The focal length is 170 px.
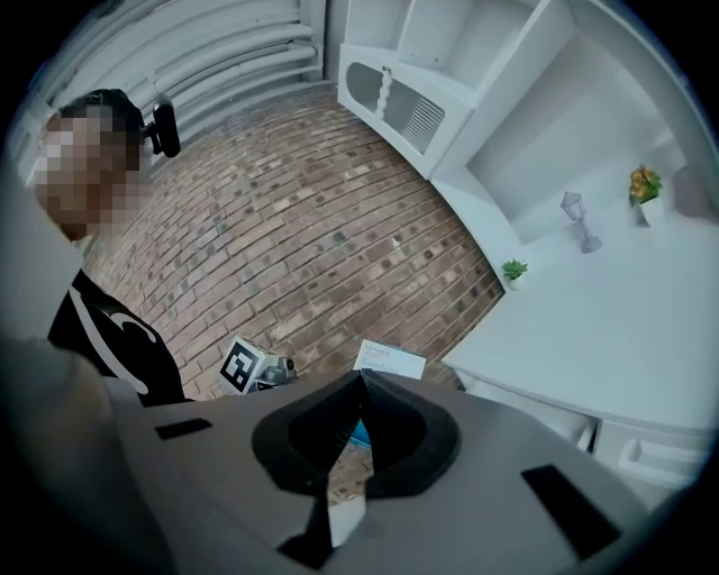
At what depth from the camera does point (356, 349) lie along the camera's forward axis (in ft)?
1.75

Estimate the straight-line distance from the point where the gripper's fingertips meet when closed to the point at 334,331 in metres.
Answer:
0.45

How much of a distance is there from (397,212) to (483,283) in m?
0.48

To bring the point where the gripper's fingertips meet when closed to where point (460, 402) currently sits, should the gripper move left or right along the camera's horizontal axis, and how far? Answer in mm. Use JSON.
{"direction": "right", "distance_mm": 51}

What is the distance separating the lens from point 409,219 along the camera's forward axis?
25.51 inches

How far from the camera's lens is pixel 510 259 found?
0.52 meters

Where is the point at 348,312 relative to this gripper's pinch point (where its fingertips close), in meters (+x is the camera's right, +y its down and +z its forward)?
(-0.033, 0.036, 0.444)

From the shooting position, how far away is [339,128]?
0.71 meters

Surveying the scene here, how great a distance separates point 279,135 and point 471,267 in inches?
44.72

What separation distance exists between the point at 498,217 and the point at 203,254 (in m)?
1.18

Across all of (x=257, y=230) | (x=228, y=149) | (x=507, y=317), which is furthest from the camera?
(x=228, y=149)

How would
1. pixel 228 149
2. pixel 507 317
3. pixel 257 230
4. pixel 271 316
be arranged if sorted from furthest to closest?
pixel 228 149
pixel 257 230
pixel 271 316
pixel 507 317

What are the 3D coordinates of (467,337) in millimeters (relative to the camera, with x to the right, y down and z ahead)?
(321, 157, 451)

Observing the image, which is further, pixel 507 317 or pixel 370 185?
pixel 370 185

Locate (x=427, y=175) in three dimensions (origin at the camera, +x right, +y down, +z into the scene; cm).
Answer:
(23.9, -39.7, 52.8)

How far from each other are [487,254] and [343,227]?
0.53 m

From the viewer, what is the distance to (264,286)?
0.53 meters

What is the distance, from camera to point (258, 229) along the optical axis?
0.56 m

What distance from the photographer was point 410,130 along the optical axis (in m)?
0.51

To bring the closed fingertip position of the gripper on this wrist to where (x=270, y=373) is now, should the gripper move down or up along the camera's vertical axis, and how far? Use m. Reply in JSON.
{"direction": "down", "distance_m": 0.063}

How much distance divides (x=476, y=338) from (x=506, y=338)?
0.09 metres

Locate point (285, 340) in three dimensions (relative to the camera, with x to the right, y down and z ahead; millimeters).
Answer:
(-242, 178, 506)

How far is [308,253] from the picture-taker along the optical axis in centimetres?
56.7

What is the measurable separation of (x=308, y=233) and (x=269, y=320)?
0.33 metres

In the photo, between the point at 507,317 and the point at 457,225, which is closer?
the point at 507,317

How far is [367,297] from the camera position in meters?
0.57

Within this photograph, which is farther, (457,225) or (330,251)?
(457,225)
